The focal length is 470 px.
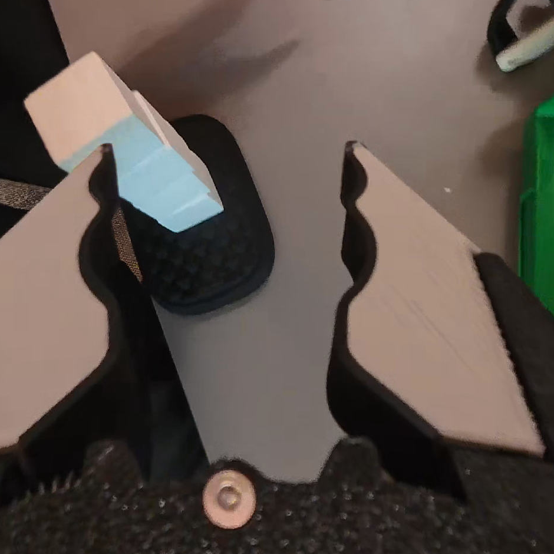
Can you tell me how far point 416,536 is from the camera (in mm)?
56

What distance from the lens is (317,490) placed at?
5.9 cm

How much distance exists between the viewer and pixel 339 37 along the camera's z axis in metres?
0.44

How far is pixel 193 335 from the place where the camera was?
0.44 meters

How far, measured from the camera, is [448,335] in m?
0.08

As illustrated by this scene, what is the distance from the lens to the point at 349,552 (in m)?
0.05

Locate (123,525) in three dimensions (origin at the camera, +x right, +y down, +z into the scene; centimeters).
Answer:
(-1.6, 2.5, 5.3)

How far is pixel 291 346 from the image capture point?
425mm

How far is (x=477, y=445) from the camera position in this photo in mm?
69

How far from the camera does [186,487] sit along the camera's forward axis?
0.186ft
